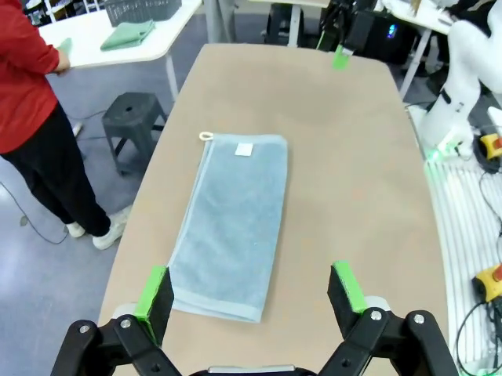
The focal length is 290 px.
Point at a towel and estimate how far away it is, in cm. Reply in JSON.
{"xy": [231, 224], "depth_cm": 49.2}
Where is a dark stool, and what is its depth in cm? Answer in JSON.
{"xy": [133, 117], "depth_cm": 130.1}
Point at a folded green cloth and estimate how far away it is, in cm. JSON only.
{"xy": [130, 33], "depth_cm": 84.6}
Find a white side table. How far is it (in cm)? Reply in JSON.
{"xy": [101, 39], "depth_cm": 93.2}
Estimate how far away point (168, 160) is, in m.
0.572
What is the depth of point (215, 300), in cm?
42.2
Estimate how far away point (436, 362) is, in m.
0.066
